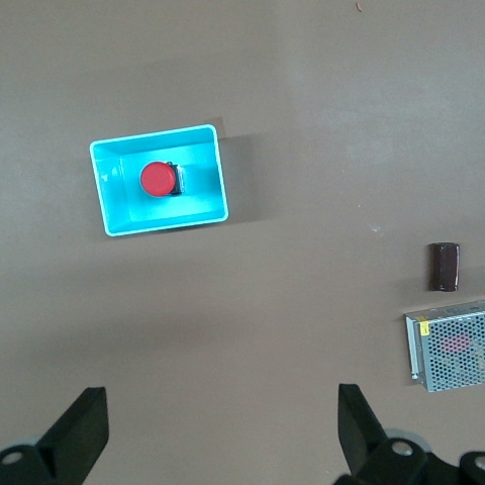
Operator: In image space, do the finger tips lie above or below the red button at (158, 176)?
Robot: below
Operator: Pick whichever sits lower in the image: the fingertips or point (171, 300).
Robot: the fingertips
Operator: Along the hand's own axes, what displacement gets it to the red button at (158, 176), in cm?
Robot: left: 9.1, then up: 11.6, then forward: 27.8
